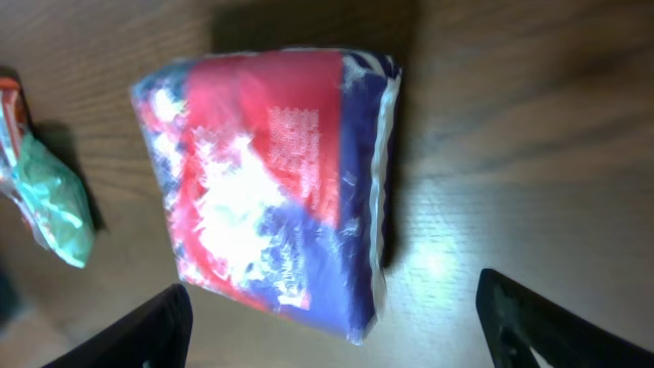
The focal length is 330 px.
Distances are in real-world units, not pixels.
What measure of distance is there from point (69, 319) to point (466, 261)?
548 mm

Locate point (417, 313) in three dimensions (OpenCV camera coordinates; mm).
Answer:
(59, 82, 208)

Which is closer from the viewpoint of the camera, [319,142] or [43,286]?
[319,142]

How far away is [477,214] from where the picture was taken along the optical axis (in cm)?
17.0

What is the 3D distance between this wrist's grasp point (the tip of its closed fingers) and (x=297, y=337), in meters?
0.194

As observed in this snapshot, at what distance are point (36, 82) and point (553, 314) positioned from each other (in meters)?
0.401

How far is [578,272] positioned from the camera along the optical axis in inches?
6.26

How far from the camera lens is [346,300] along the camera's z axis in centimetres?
14.7

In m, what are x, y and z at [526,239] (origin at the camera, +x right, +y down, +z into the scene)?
(0.101, 0.028, 0.164)

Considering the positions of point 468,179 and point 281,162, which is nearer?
point 281,162

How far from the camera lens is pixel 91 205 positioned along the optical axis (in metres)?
0.331

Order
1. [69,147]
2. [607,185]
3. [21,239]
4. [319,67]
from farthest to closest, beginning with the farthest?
1. [21,239]
2. [69,147]
3. [607,185]
4. [319,67]

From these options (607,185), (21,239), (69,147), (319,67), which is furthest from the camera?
(21,239)

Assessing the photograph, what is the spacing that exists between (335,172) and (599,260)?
0.133 m

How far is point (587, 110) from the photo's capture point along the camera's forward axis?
136 millimetres

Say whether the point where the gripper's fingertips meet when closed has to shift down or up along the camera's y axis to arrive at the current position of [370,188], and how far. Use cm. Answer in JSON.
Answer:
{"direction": "up", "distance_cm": 3.2}

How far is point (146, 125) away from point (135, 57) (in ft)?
0.331

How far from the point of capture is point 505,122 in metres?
0.151

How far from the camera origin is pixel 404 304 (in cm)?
21.0

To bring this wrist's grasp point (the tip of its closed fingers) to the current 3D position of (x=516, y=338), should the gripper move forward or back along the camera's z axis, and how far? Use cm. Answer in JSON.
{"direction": "back", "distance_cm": 2.3}

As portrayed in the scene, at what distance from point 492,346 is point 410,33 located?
0.434 ft

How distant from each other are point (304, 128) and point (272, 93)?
1.8 centimetres

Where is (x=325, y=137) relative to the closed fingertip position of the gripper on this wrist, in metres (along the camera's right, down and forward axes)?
(0.001, -0.052, 0.032)

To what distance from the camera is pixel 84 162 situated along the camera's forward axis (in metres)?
0.309

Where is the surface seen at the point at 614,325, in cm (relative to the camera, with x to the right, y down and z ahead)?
(14.2, 7.0, 16.1)

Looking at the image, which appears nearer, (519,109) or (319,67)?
(319,67)

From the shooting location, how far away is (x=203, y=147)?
6.03 inches
